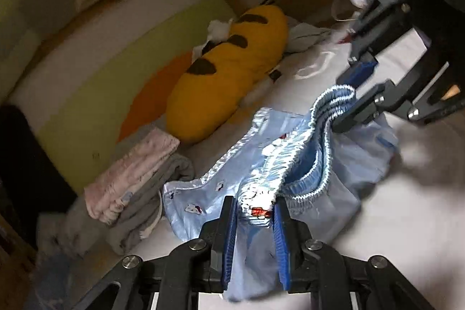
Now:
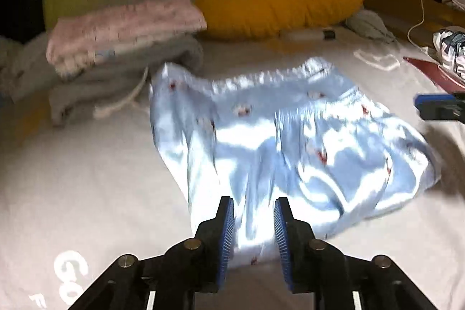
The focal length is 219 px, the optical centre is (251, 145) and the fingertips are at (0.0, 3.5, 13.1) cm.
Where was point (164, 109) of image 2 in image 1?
[172, 212]
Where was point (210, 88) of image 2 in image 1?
[200, 182]
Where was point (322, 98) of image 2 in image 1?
[268, 141]
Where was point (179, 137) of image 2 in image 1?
[182, 224]
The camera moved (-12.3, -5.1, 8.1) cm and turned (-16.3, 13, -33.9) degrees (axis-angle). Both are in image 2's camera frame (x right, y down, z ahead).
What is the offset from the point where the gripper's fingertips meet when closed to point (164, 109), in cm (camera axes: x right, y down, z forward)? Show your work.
In image 1: (172, 212)
Lens distortion: too large to triangulate
Depth by eye ~ 22.0 cm
Right of the camera ~ -9.3 cm
Down from the camera ~ -3.9 cm
From the fingertips = (right, down, depth) - fingertips = (-9.3, -3.9, 22.0) - (0.0, 3.5, 13.1) = (-9.3, -7.4, 8.9) cm
Would the fingertips close on that exact spot? no
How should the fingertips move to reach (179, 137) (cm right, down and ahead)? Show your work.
In image 1: (182, 224)
Lens distortion: too large to triangulate
Depth by eye ~ 19.6 cm
Right of the camera ~ -6.6 cm
Down from the camera ~ -0.7 cm
From the fingertips = (right, down, depth) - fingertips = (-6.6, -0.7, 19.6) - (0.0, 3.5, 13.1) = (-6.6, -4.2, 6.5) cm
Would the fingertips close on that exact spot? no
